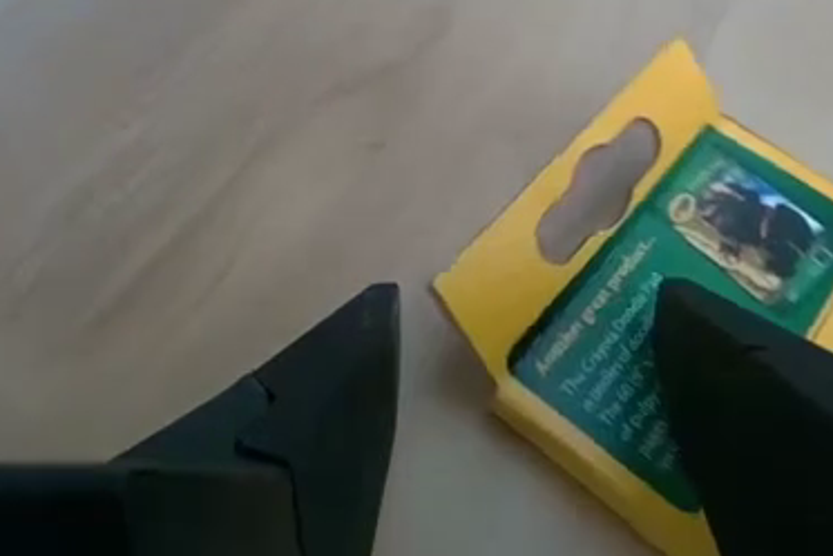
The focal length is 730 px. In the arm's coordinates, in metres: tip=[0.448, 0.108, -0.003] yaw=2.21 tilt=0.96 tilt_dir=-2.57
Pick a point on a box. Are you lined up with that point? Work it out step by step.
Box: pixel (742, 222)
Where the gripper would land, going straight down: (523, 307)
Gap right in the image ≈ 0.033 m
Gap up in the image ≈ 0.012 m
Image right, in the arm's axes = (cos(yaw), sin(yaw)) = (cos(2.21), sin(2.21)) = (-0.597, 0.803)
Image up, in the arm's axes = (-sin(yaw), cos(yaw)) = (-0.803, -0.597)
Move = gap right · image right + gap up · image up = 0.033 · (-0.597, 0.803) + 0.012 · (-0.803, -0.597) = (-0.029, 0.019) m
Goal = tip + move = (0.448, 0.108) + (-0.029, 0.019) = (0.419, 0.127) m
Length of the move = √((-0.029)² + 0.019²) = 0.035 m
Lined up (within 0.02 m)? 0.035 ≥ 0.02, so no
